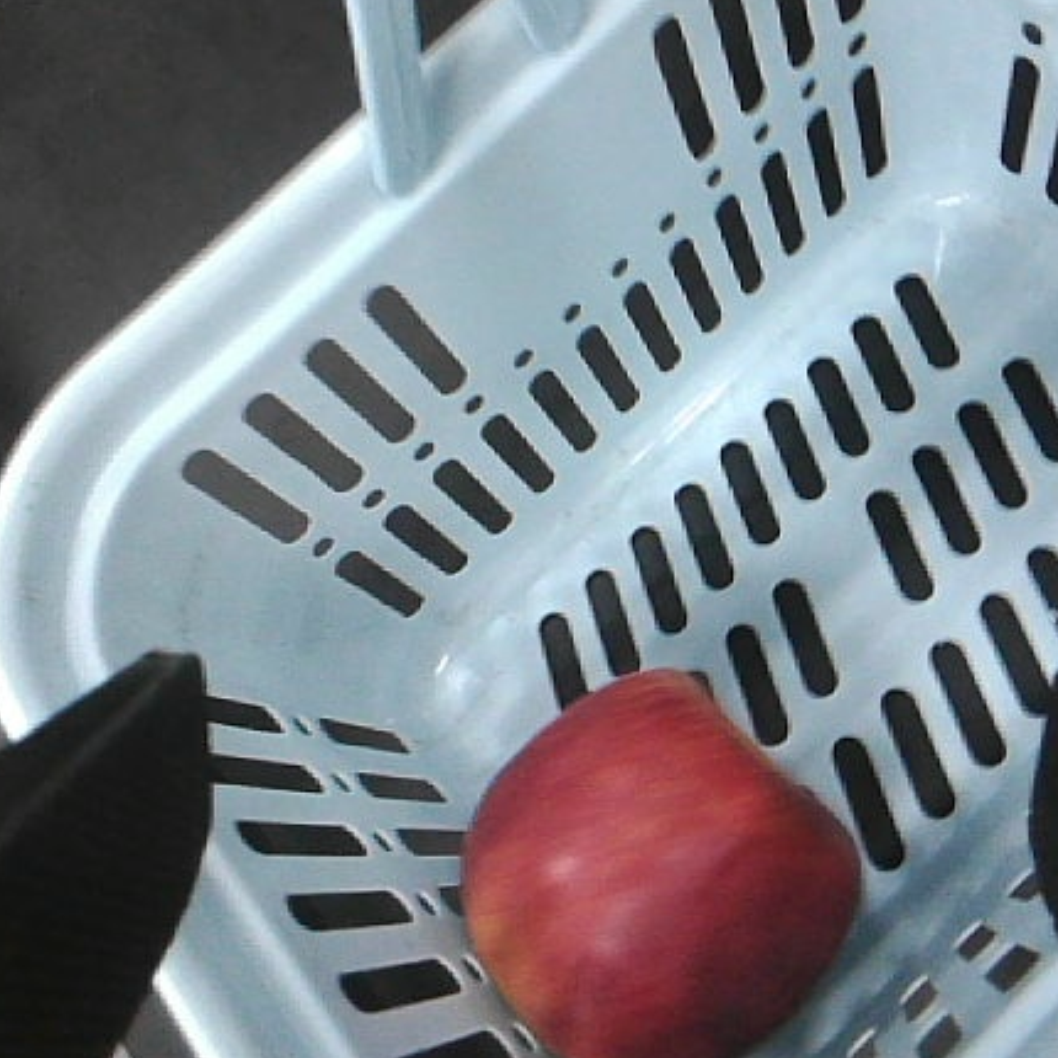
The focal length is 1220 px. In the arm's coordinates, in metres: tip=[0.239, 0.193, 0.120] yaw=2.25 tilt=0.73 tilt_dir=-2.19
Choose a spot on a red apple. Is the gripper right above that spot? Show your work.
Red apple: at (665, 889)
Spot straight below the gripper: (783, 804)
Offset right in the image ≈ -0.022 m
Offset up in the image ≈ -0.017 m
Image right, in the arm's axes = (cos(yaw), sin(yaw)) = (cos(2.25), sin(2.25)) = (-0.628, 0.778)
Image up, in the arm's axes = (-sin(yaw), cos(yaw)) = (-0.778, -0.628)
Move = offset right × image right + offset up × image up = -0.022 × (-0.628, 0.778) + (-0.017) × (-0.778, -0.628) = (0.027, -0.006) m
New position = tip + move = (0.239, 0.193) + (0.027, -0.006) = (0.266, 0.187) m
Length of the move = √(0.027² + (-0.006)²) = 0.028 m
Lined up (within 0.02 m)? 0.028 ≥ 0.02, so no
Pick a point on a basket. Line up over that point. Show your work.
Basket: at (894, 328)
Spot straight below the gripper: (783, 804)
Offset right in the image ≈ 0.030 m
Offset up in the image ≈ 0.135 m
Image right, in the arm's axes = (cos(yaw), sin(yaw)) = (cos(2.25), sin(2.25)) = (-0.628, 0.778)
Image up, in the arm's axes = (-sin(yaw), cos(yaw)) = (-0.778, -0.628)
Move = offset right × image right + offset up × image up = 0.030 × (-0.628, 0.778) + 0.135 × (-0.778, -0.628) = (-0.124, -0.061) m
New position = tip + move = (0.239, 0.193) + (-0.124, -0.061) = (0.115, 0.132) m
Length of the move = √((-0.124)² + (-0.061)²) = 0.138 m
Lined up before the move (within 0.02 m)? 0.138 ≥ 0.02, so no
